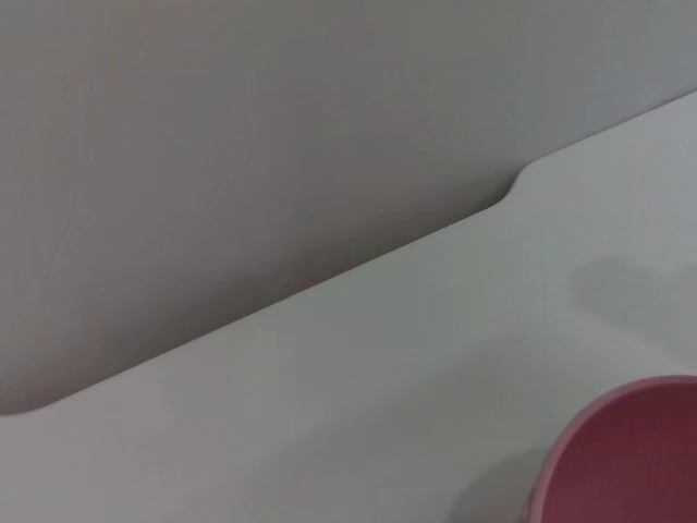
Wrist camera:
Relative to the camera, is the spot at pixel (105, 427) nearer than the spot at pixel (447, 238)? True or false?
True.
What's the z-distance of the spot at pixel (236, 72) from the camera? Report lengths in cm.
32.4 cm.
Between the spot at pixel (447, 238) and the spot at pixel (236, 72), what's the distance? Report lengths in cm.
18.5 cm.
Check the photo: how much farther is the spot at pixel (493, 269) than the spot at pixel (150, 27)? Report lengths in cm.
12.7 cm.
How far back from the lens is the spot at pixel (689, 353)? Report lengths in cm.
35.8 cm.
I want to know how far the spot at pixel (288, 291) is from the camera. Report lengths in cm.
44.2 cm.
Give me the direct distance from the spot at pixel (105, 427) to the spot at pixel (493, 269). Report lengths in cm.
24.3 cm.
